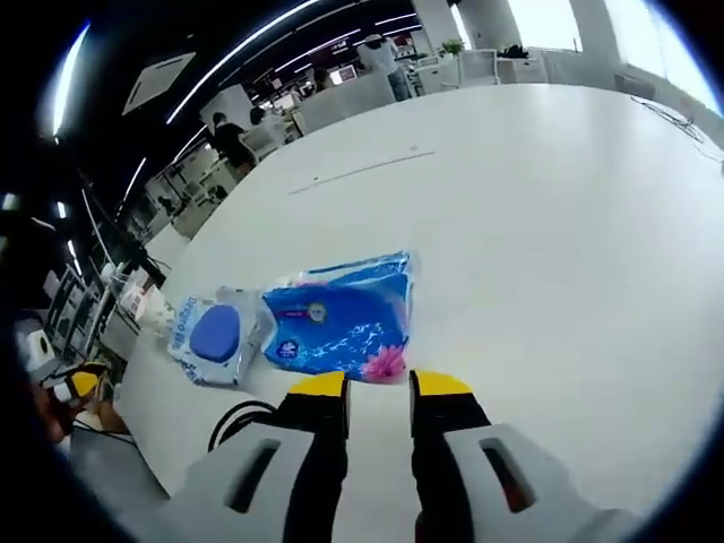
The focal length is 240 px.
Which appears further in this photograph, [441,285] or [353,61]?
[353,61]

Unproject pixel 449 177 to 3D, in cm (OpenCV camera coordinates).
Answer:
(9.9, -11.4, 28.1)

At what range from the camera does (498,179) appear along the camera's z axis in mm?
245

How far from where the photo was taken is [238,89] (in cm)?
332.7

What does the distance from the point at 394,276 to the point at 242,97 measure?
5.462 metres

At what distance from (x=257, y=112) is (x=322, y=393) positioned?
3434 mm

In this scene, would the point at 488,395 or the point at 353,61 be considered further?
the point at 353,61

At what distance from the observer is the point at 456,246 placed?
0.671 ft

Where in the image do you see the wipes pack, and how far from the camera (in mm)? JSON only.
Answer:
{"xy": [215, 334], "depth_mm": 229}

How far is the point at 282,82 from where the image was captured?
7.995 ft

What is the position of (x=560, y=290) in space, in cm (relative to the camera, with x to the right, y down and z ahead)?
(13.9, 1.8, 13.6)

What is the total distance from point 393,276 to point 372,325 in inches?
1.53

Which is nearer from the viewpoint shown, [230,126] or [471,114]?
[471,114]

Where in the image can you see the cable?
(232, 424)

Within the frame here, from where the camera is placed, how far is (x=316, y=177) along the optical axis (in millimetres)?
459

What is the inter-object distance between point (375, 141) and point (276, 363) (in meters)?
0.475

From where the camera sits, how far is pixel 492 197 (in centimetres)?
22.8

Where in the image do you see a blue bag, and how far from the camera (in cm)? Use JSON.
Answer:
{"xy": [339, 317], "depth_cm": 18.2}

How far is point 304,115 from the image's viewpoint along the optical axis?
0.958 m

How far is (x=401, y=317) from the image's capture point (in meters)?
0.156
